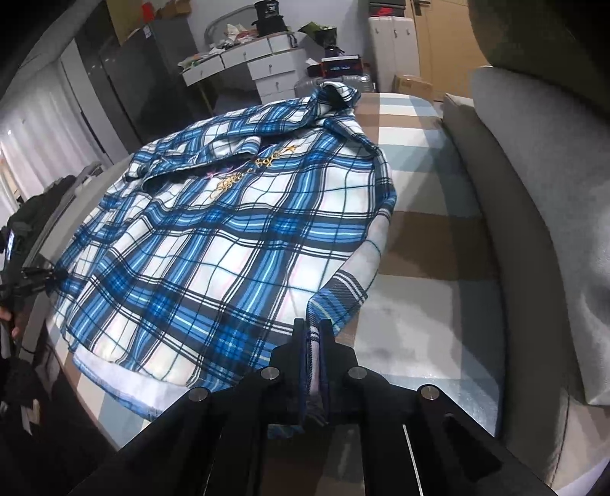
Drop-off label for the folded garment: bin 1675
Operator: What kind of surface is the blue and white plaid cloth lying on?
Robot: A checked sofa or bed
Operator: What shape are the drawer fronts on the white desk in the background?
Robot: Rectangular
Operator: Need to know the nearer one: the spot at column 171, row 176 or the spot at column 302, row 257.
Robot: spot at column 302, row 257
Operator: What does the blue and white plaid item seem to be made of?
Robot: It seems to be made of soft woven fabric.
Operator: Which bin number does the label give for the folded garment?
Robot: The label gives bin 1675.
